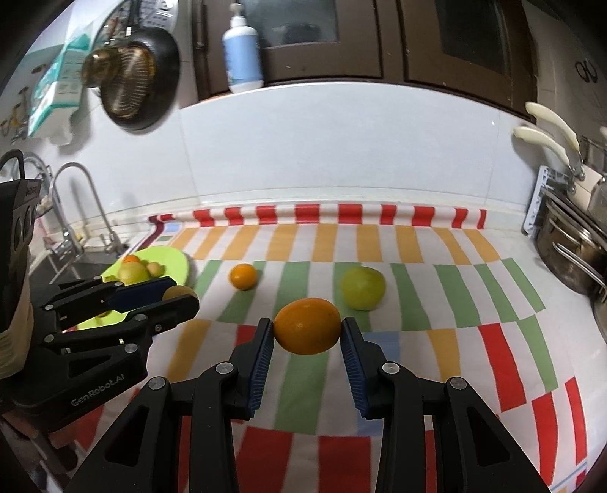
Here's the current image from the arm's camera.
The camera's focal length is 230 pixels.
Does the striped cloth located at (417, 303) appear closer to the camera than pixel (384, 387) in this picture? Yes or no?
No
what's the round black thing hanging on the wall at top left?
It's a frying pan.
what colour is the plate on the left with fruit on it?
bright lime green
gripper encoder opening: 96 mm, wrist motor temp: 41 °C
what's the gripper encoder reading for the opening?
The gripper encoder reads 96 mm.
What distance is the orange located at (307, 331) from the camera at in cm? Leave out the unit.
10.8
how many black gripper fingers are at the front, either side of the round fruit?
There are two gripper fingers.
